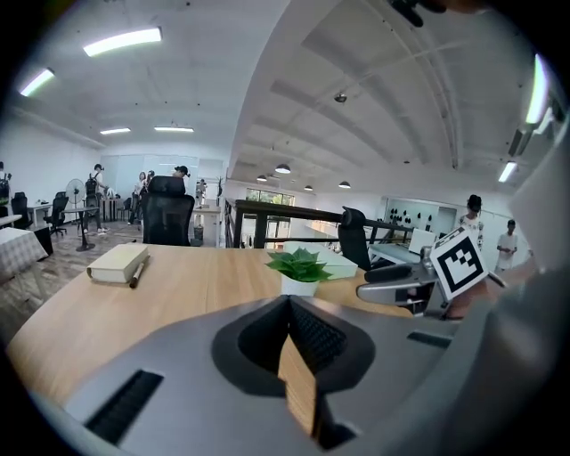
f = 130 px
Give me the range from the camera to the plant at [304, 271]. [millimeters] Its depth is about 301 millimeters.
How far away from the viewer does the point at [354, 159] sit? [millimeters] Close to 5016 millimeters.
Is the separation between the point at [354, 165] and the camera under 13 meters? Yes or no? yes
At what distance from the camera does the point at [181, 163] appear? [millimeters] 3746 millimeters from the camera.
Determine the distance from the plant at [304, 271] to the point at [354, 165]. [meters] Straight line: 6.724 meters.
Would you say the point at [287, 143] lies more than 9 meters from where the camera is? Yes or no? no
